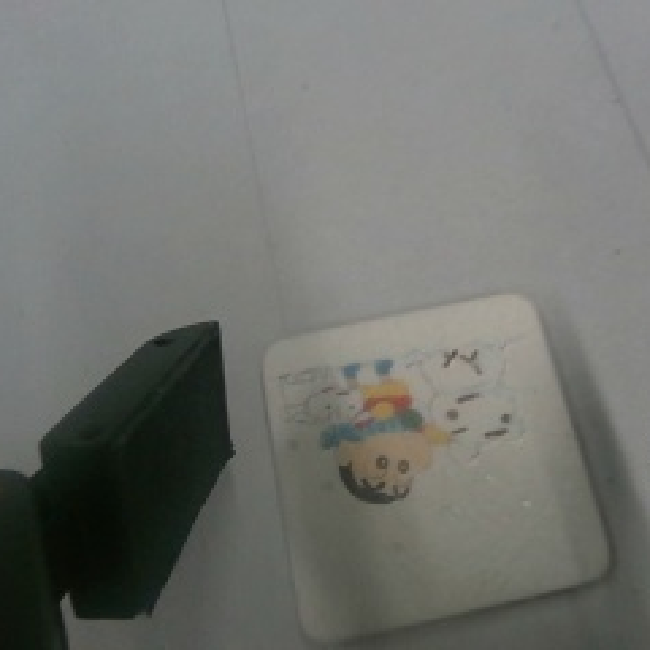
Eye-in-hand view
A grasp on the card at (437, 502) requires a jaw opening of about 5.6 centimetres.
